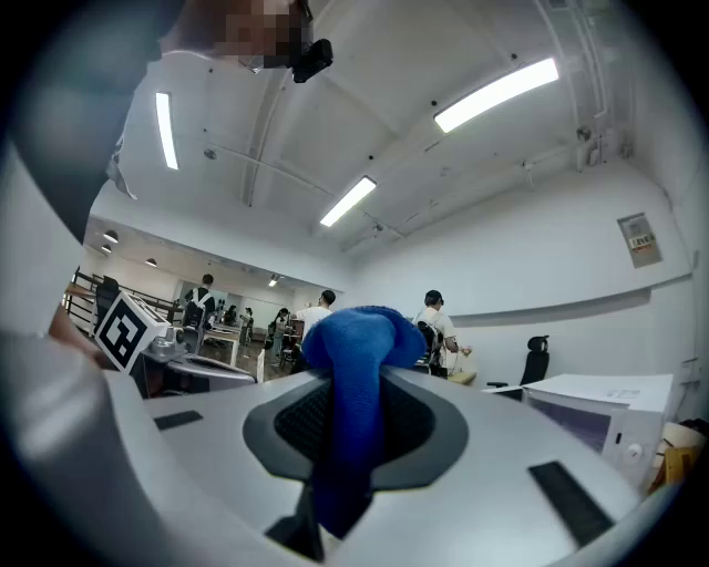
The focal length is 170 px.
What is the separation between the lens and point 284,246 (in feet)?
11.050

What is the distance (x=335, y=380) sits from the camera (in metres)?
0.094

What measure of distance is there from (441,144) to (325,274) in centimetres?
326.9

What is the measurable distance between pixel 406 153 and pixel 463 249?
4.998ft

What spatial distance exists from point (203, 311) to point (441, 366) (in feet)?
10.114

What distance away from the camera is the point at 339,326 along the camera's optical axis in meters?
0.111

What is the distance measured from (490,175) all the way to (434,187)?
2.608 feet

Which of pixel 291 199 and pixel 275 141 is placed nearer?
pixel 275 141

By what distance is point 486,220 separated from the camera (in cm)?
187.7

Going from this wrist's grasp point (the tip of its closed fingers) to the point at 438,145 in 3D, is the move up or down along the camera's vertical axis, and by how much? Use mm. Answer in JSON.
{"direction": "up", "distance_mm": 1722}

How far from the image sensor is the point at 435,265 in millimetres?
2441

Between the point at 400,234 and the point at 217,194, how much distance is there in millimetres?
3798

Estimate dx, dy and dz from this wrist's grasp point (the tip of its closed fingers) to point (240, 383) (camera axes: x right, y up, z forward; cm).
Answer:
(-12.3, -5.8, 4.1)

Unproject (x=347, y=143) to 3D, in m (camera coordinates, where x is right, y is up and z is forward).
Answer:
(-0.135, 1.859, 1.811)

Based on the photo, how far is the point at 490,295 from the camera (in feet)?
5.644

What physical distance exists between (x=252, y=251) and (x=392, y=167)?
9.594 feet

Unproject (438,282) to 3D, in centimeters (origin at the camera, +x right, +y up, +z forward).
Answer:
(120.7, 2.1, 235.6)

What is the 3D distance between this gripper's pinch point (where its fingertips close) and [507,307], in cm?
224.1

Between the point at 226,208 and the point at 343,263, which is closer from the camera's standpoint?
the point at 226,208

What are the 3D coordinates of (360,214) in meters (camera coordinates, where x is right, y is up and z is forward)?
(0.058, 1.334, 3.028)

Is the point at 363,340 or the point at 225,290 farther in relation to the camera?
the point at 225,290

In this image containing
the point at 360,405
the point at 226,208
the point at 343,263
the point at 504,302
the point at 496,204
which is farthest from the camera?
the point at 343,263

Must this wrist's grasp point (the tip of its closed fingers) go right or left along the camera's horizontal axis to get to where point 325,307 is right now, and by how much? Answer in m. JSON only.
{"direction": "left", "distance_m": 0.459}

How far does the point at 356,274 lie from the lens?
4168 mm

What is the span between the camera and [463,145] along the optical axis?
1.444 m

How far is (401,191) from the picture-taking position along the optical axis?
2.317 metres

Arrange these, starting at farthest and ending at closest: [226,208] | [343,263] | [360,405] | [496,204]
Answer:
1. [343,263]
2. [226,208]
3. [496,204]
4. [360,405]
